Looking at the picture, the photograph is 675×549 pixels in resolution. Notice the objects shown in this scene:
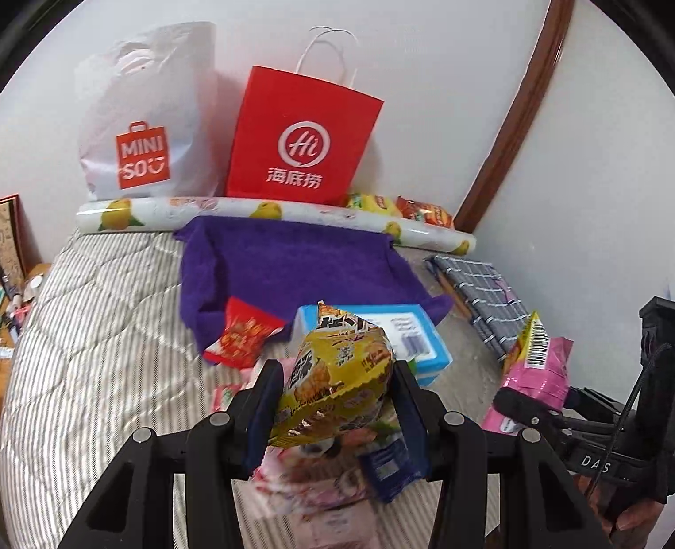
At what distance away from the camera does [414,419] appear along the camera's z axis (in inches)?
2.99

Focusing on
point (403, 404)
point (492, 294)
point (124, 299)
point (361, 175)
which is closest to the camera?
point (403, 404)

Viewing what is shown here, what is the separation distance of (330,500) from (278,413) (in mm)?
123

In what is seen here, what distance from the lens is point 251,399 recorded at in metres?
0.083

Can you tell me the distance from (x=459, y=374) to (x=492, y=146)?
69.2 centimetres

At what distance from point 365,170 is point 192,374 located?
56.3 cm

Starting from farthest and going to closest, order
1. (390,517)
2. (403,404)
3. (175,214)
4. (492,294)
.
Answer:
(492,294), (175,214), (390,517), (403,404)

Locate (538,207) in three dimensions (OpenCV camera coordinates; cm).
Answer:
(55.2, -19.9, 58.4)

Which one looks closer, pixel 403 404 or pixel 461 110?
pixel 403 404

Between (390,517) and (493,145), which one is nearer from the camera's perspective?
(390,517)

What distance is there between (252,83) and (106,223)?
0.300 metres

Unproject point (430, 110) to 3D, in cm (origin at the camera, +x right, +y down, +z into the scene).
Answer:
(22.1, -40.1, 54.6)

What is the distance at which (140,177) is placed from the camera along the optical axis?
1.032 feet

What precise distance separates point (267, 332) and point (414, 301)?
24.5 cm

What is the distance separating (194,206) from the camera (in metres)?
0.360

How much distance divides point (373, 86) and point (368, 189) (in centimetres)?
26.3

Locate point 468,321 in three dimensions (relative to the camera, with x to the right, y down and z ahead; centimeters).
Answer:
(23.9, 8.2, 45.0)

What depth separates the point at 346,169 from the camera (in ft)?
1.547

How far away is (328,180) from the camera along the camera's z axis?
476 millimetres

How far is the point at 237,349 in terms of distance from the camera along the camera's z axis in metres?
0.232

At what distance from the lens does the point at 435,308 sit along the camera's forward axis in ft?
1.234

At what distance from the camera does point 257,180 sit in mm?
436
